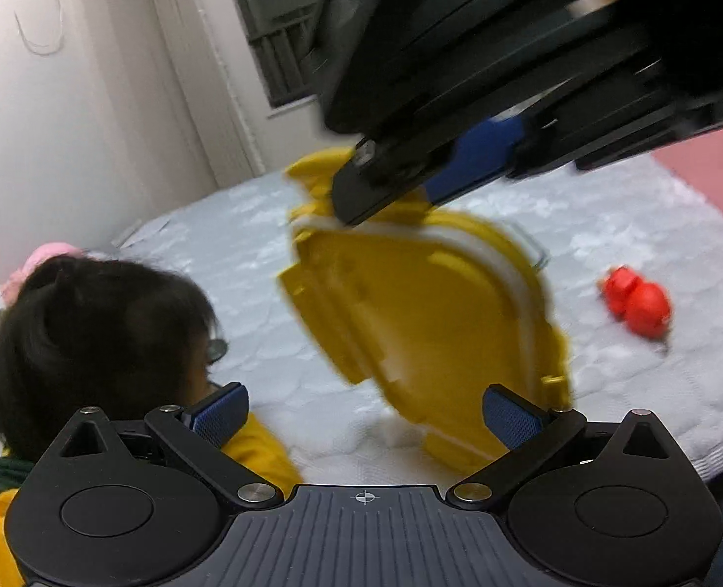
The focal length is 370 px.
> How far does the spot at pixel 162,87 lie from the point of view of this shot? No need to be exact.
approximately 6ft
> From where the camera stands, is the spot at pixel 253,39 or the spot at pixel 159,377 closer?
the spot at pixel 159,377
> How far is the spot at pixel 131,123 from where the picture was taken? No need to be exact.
approximately 5ft
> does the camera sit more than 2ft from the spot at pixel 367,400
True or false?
false
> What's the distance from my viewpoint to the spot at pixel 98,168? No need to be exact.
approximately 4ft
